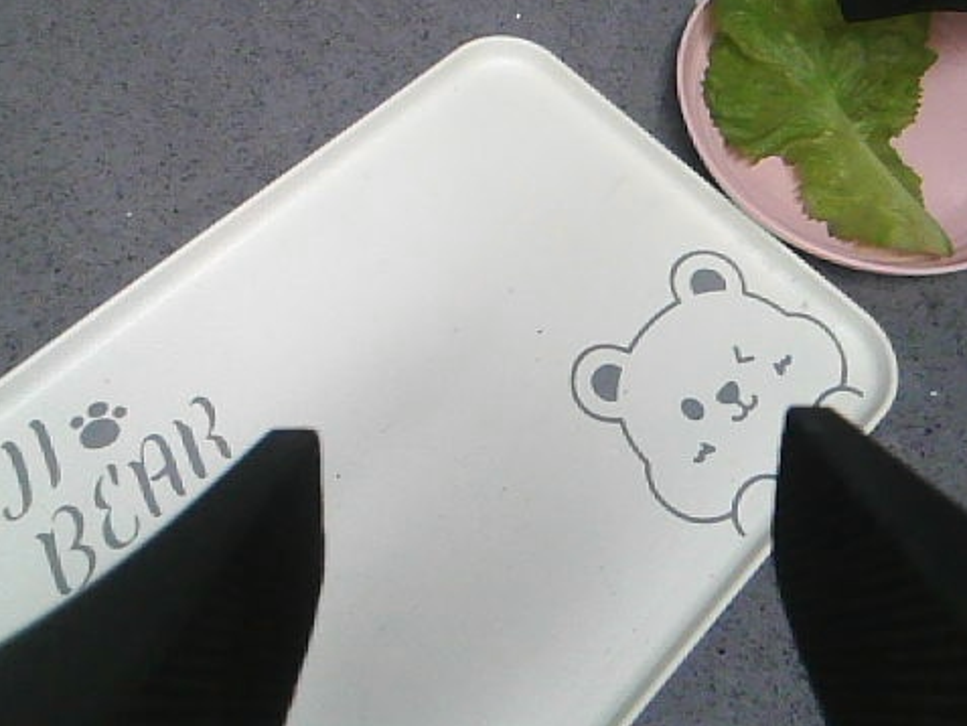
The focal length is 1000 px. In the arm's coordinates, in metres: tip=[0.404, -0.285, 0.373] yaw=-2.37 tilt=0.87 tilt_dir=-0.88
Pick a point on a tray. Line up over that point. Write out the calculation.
Tray: at (542, 349)
Where the gripper would land: (452, 672)
Offset right in the picture ≈ 0.033 m
Offset up in the picture ≈ 0.130 m
Picture right, in the arm's axes = (cos(yaw), sin(yaw)) = (cos(-2.37), sin(-2.37)) = (-0.717, -0.697)
Picture up, in the arm's axes = (-sin(yaw), cos(yaw)) = (0.697, -0.717)
Move = offset right * picture right + offset up * picture up = 0.033 * (-0.717, -0.697) + 0.130 * (0.697, -0.717) = (0.067, -0.116) m
Goal = tip + move = (0.404, -0.285) + (0.067, -0.116) = (0.471, -0.401) m
Length of the move = sqrt(0.067^2 + (-0.116)^2) = 0.134 m
Lined up before the move (within 0.02 m)? 0.134 >= 0.02, so no
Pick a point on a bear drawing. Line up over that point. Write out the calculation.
Bear drawing: at (700, 390)
Where the gripper would land: (452, 672)
Offset right in the picture ≈ 0.103 m
Offset up in the picture ≈ 0.115 m
Picture right, in the arm's axes = (cos(yaw), sin(yaw)) = (cos(-2.37), sin(-2.37)) = (-0.717, -0.697)
Picture up, in the arm's axes = (-sin(yaw), cos(yaw)) = (0.697, -0.717)
Move = offset right * picture right + offset up * picture up = 0.103 * (-0.717, -0.697) + 0.115 * (0.697, -0.717) = (0.006, -0.154) m
Goal = tip + move = (0.404, -0.285) + (0.006, -0.154) = (0.410, -0.439) m
Length of the move = sqrt(0.006^2 + (-0.154)^2) = 0.154 m
Lined up before the move (within 0.02 m)? 0.154 >= 0.02, so no
